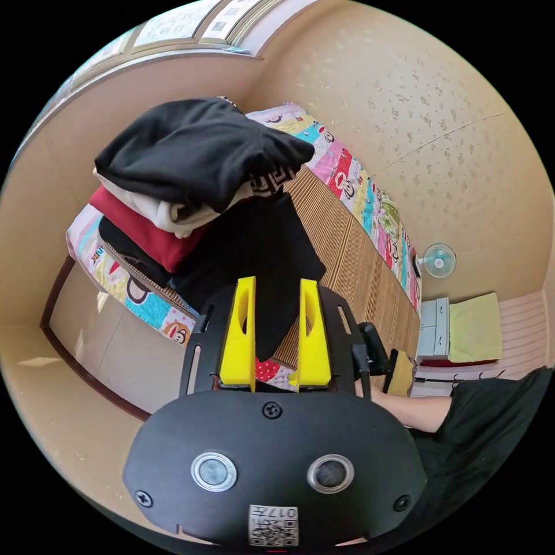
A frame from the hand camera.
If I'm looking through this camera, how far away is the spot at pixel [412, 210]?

114.9 cm

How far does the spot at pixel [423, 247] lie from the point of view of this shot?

137.1 cm

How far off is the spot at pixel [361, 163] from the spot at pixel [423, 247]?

115.0 cm

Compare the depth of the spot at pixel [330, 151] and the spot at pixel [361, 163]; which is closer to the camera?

the spot at pixel [330, 151]

